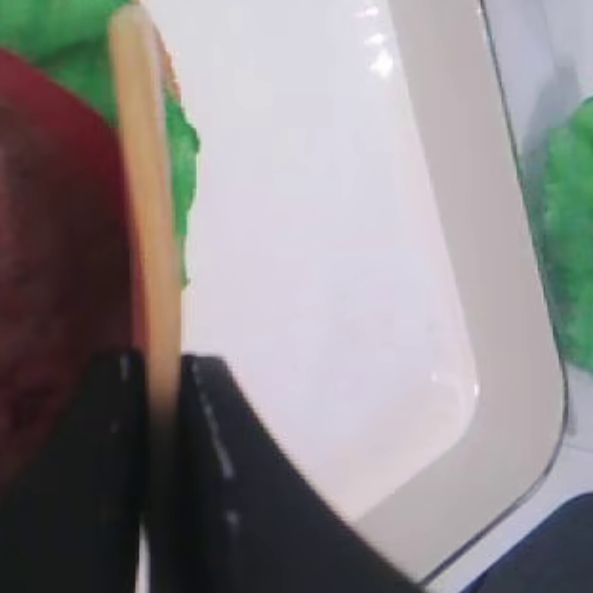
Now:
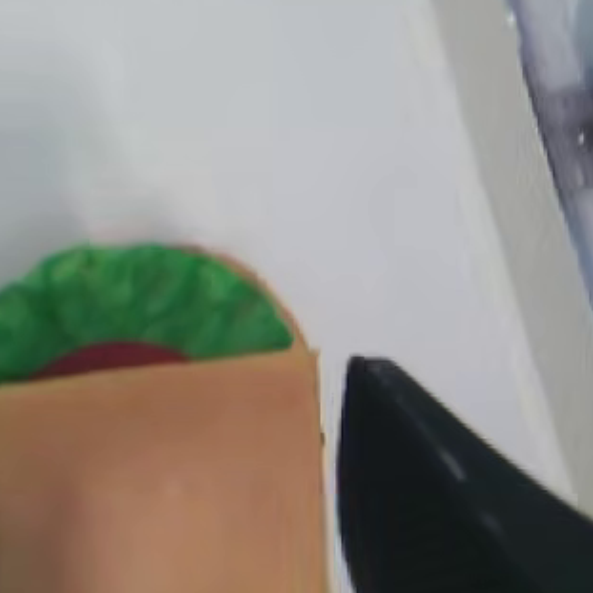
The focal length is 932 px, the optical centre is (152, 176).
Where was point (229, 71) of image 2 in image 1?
out of view
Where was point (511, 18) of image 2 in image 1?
out of view
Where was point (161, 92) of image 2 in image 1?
out of view
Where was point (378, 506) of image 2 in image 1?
on the gripper
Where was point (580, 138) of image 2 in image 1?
out of view
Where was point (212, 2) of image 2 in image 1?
out of view
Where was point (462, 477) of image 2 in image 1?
on the gripper
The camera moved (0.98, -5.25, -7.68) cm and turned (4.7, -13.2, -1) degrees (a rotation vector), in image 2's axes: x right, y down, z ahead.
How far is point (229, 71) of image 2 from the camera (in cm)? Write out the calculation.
Match in image 1: out of view, so can't triangulate
Depth by eye: about 30.4 cm
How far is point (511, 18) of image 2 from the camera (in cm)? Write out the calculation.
Match in image 1: out of view, so can't triangulate
Depth by eye: about 32.7 cm
